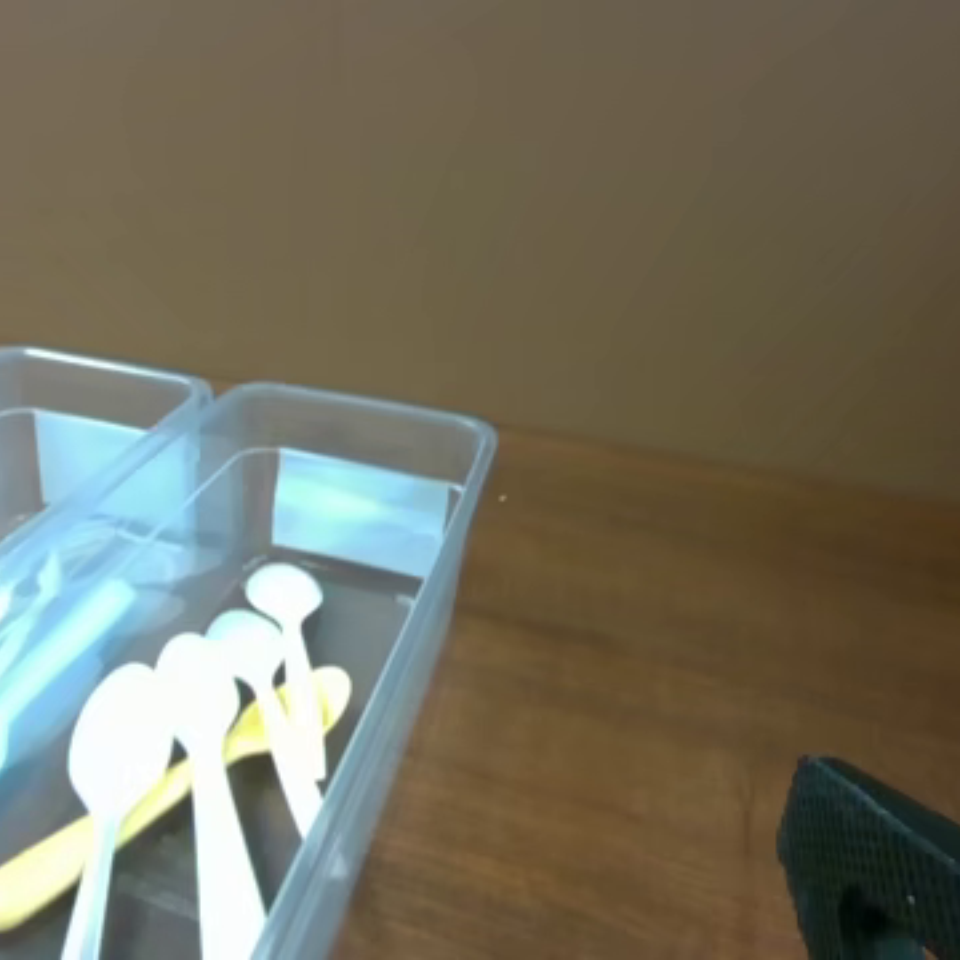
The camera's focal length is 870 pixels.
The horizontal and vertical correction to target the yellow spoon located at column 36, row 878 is 10.4 cm to the left and 15.7 cm down.
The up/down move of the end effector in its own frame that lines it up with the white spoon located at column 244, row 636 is 15.4 cm down.
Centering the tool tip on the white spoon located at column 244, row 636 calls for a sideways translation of 5.5 cm to the left.
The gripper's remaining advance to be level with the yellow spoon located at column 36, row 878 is 12.2 cm.
